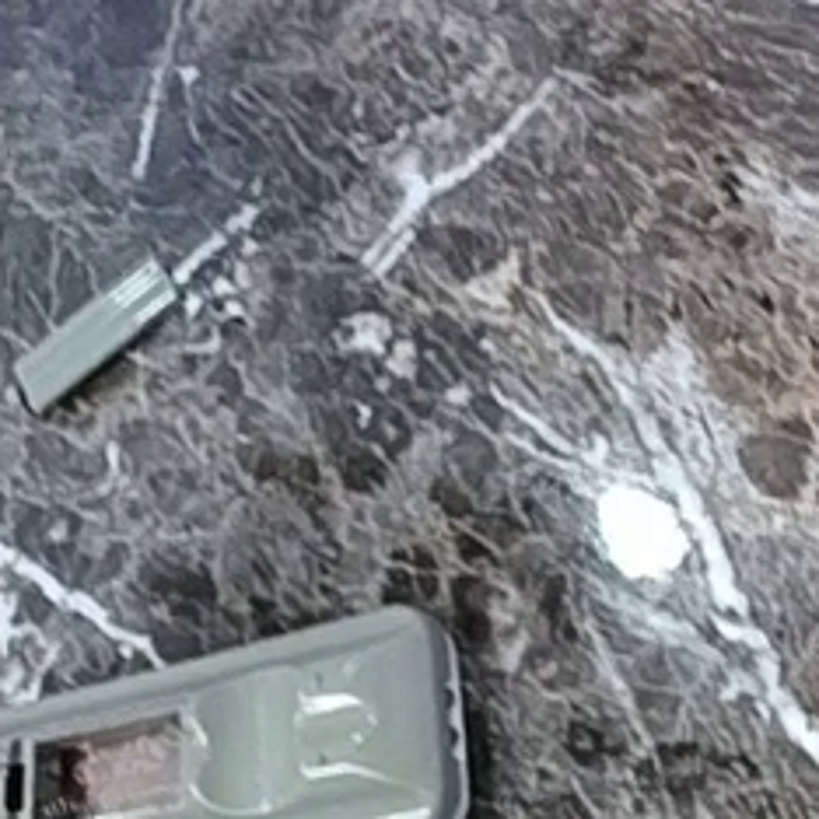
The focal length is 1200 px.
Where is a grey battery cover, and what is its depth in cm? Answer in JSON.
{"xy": [103, 323], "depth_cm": 34.9}
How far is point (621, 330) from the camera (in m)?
0.254
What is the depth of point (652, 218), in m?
0.259
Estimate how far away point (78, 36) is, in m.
0.437
